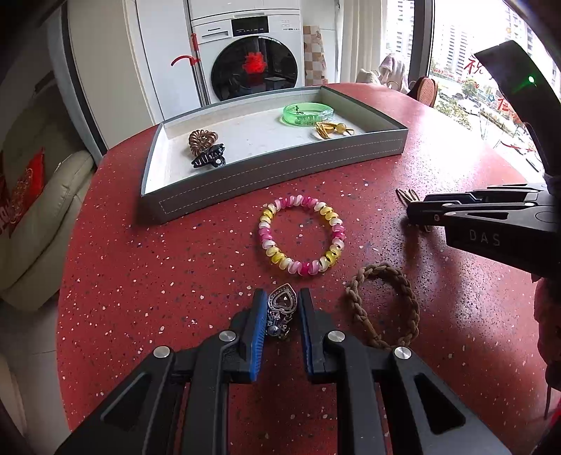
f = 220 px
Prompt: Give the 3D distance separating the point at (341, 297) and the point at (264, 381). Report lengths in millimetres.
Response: roughly 70 millimeters

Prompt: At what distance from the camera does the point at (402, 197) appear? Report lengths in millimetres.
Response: roughly 182 millimeters

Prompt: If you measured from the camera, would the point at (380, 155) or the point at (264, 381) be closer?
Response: the point at (264, 381)

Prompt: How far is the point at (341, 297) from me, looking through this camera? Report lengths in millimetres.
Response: roughly 131 millimeters

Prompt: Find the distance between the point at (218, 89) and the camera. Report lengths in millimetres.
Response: roughly 935 millimeters

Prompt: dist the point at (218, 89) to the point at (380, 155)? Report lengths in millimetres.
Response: roughly 1121 millimeters

